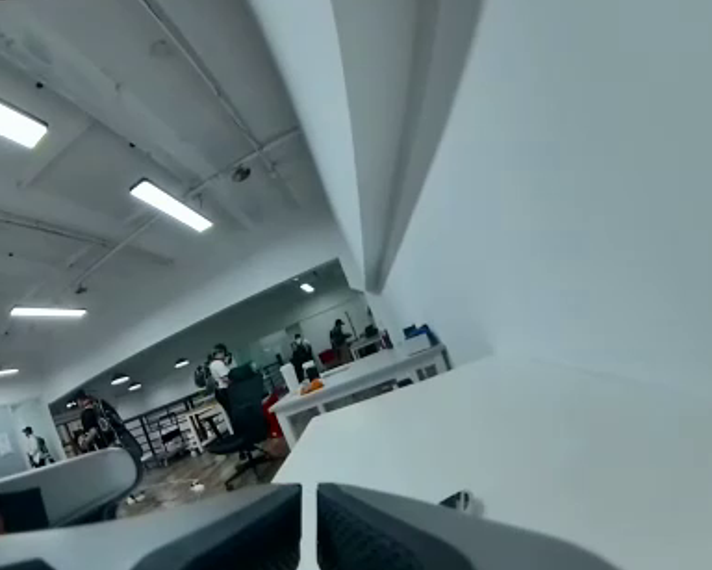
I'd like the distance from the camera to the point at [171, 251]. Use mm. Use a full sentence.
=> The point at [171, 251] lies at roughly 4111 millimetres from the camera.
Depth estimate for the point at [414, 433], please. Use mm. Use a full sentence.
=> The point at [414, 433] sits 476 millimetres from the camera.
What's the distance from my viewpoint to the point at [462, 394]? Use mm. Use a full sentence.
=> Along the camera's viewing axis, the point at [462, 394] is 595 millimetres out.
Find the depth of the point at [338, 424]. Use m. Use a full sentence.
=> Along the camera's viewing axis, the point at [338, 424] is 0.678 metres out.
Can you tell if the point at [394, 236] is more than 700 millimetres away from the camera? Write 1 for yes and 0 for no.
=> 1
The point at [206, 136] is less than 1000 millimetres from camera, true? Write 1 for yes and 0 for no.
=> 0
